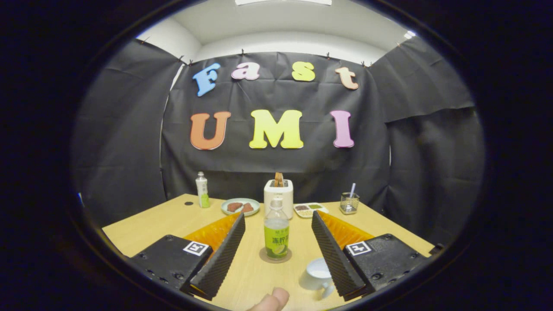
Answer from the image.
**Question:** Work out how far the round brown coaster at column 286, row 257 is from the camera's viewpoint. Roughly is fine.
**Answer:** Around 11 inches

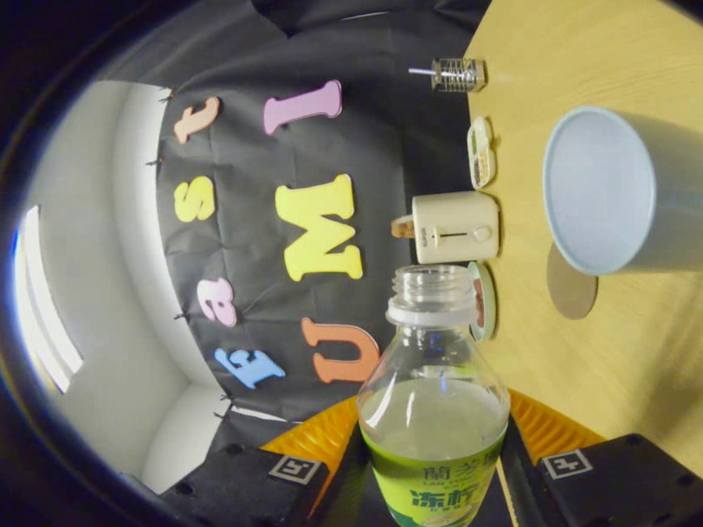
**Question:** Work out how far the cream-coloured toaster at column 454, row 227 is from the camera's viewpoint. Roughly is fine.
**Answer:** Around 17 inches

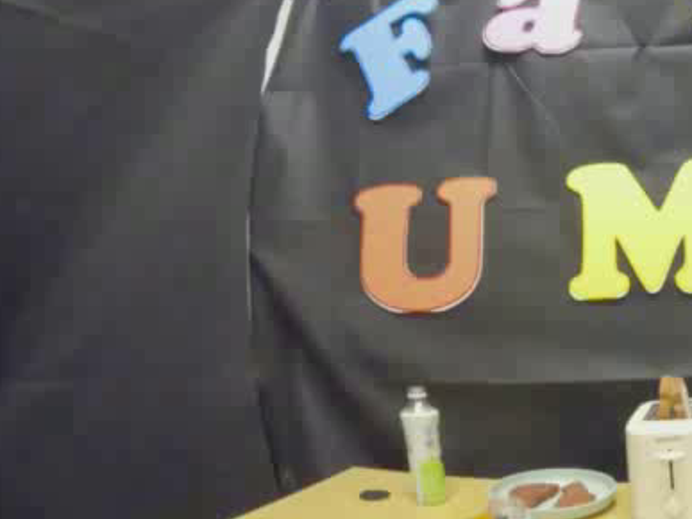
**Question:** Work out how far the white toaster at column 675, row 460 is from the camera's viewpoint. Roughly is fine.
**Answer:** Around 23 inches

